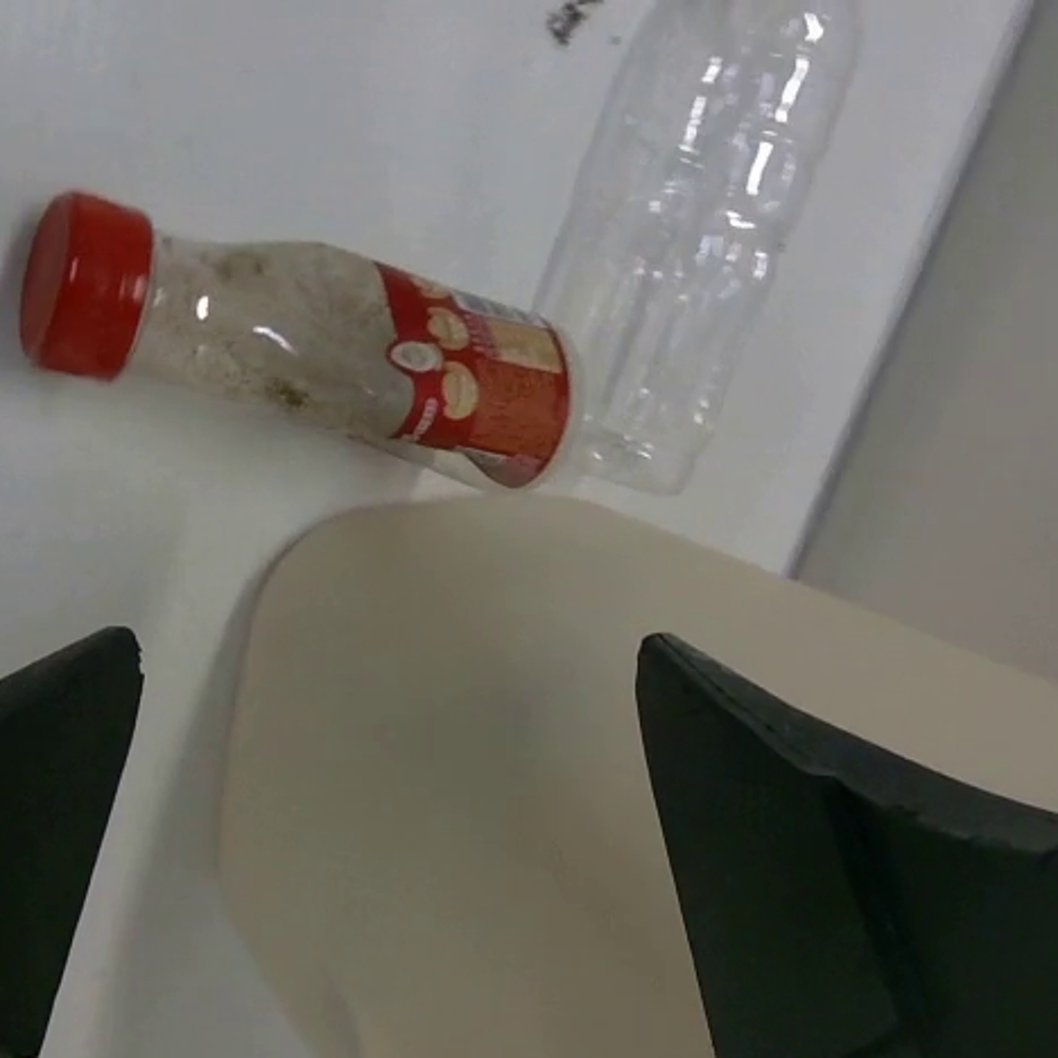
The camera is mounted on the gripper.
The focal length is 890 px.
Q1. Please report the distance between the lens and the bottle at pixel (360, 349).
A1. ~22.2 centimeters.

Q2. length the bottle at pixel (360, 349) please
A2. ~14.7 centimeters.

